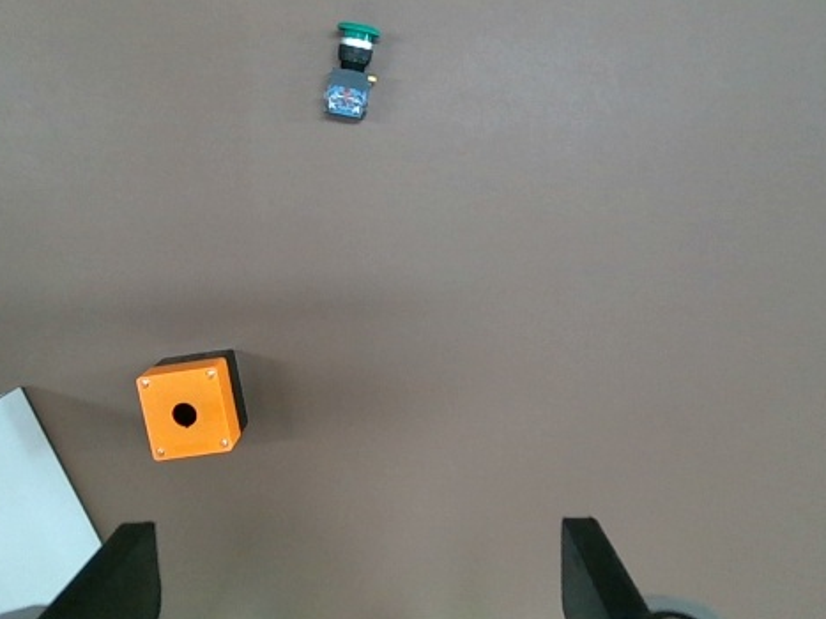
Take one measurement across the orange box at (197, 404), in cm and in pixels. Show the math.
Physical span ≈ 8.5 cm
Edge pixels: (144, 414), (241, 396)
Apparent span = √((241 − 144)² + (414 − 396)²) = 99 px
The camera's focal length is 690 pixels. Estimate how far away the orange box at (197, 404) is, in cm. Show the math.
Depth = focal length × physical span ÷ apparent span = 690 × 8.5 ÷ 99 = 59.2 cm
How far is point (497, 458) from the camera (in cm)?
66.8
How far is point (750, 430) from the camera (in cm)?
66.1
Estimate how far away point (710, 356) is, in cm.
64.9
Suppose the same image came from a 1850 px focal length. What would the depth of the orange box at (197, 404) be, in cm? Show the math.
Depth = focal length × physical span ÷ apparent span = 1850 × 8.5 ÷ 99 = 158.8 cm
